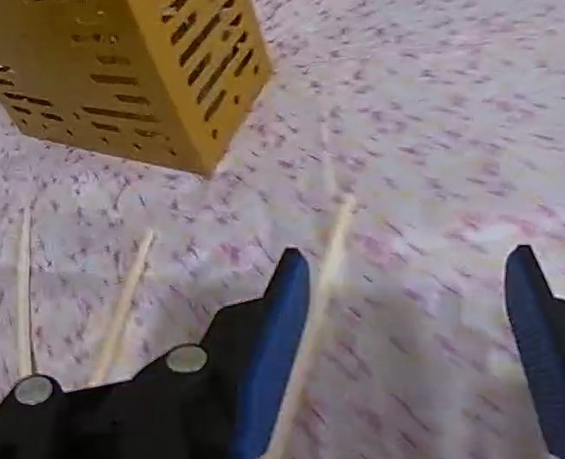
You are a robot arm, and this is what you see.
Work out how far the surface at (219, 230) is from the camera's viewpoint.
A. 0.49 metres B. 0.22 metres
B. 0.22 metres
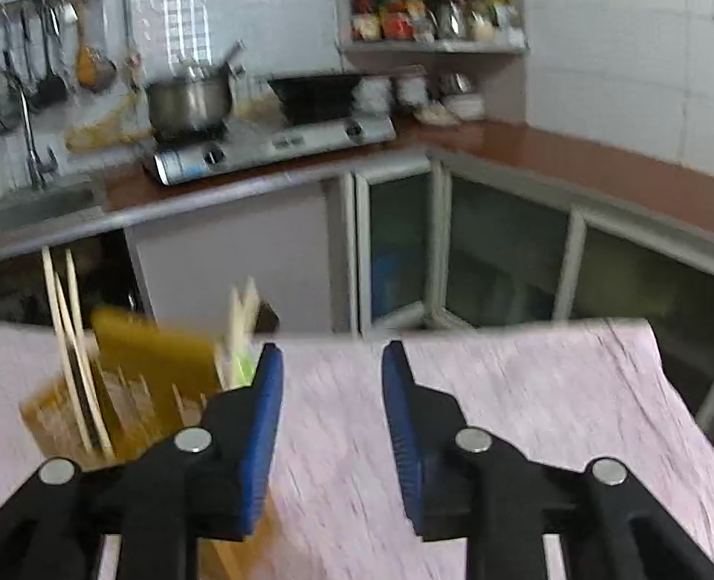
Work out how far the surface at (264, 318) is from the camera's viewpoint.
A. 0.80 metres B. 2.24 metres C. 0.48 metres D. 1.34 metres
D. 1.34 metres
